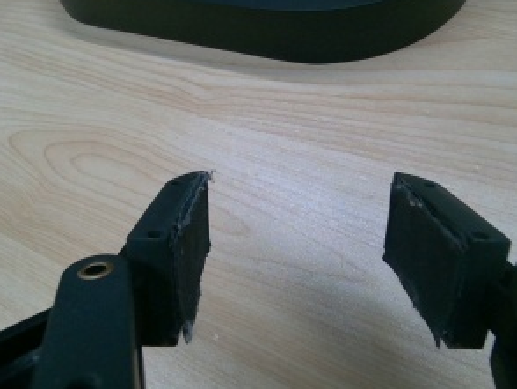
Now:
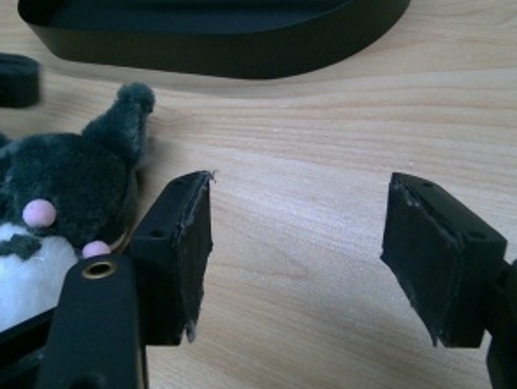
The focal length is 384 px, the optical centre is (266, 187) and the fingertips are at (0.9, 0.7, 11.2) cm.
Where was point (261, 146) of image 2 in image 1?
[309, 136]
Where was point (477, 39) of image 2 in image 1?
out of view
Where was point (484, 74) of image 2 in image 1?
out of view
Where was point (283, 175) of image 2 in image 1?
[336, 168]
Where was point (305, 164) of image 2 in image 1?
[359, 159]
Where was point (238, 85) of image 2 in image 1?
[281, 67]
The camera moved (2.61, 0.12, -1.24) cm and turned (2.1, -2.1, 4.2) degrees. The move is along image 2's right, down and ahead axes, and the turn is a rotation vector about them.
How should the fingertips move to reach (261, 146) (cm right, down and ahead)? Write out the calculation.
In image 1: (309, 136)
Lens distortion: small
With the camera's turn undone = (309, 136) rotated by (-2.1, 2.1, -4.2) degrees = (320, 147)
Parallax in x = 320 − 261 = 59 px
Pixels from centre = 320 − 266 = 54 px
Depth = (focal length × move right − pixels from centre × move ahead) / parallax = (384 × 2.61 − 54 × (-1.24)) / 59 = (1002.24 − (-66.96)) / 59 = 1069.2 / 59 = 18.1 cm
Right of the camera = (x − centre x) × depth / focal length = (261 − 266) × 18.1 / 384 = -0.2 cm
Down from the camera = (y − centre y) × depth / focal length = (146 − 187) × 18.1 / 384 = -1.9 cm
Offset = (right, down, depth) − fingertips = (-0.2, -1.9, 18.1) − (0.9, 0.7, 11.2) = (-1.1, -2.6, 6.9) cm
Between the fingers? no
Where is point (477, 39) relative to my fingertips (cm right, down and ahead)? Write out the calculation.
In image 1: out of view, so can't triangulate
Estimated depth ≈ 18.4 cm
Right of the camera = (x − centre x) × depth / focal length = (477 − 266) × 18.4 / 384 = 10.1 cm
Down from the camera = (y − centre y) × depth / focal length = (39 − 187) × 18.4 / 384 = -7.1 cm
Offset = (right, down, depth) − fingertips = (10.1, -7.1, 18.4) − (0.9, 0.7, 11.2) = (9.2, -7.8, 7.2) cm
Between the fingers? no
